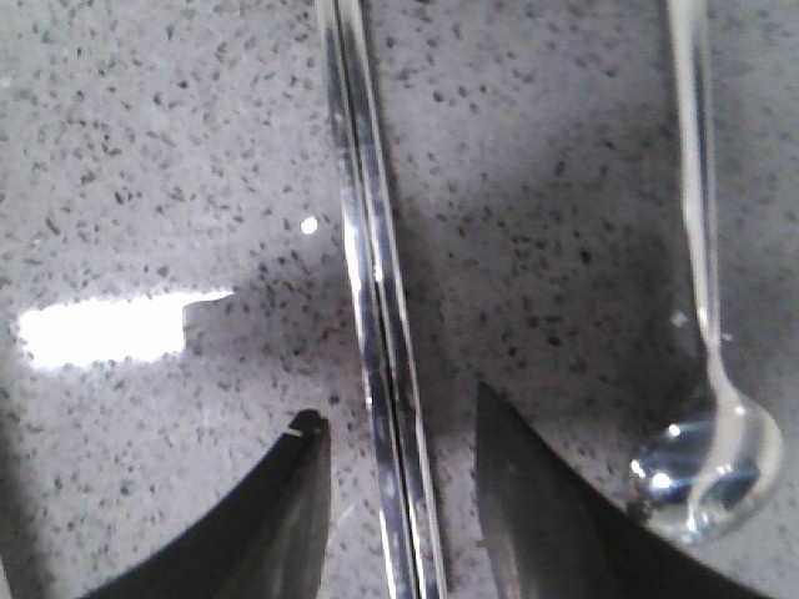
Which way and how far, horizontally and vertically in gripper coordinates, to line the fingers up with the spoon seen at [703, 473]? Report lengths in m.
0.072 meters right, 0.025 meters down
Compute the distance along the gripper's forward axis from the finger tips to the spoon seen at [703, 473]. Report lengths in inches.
1.1 inches
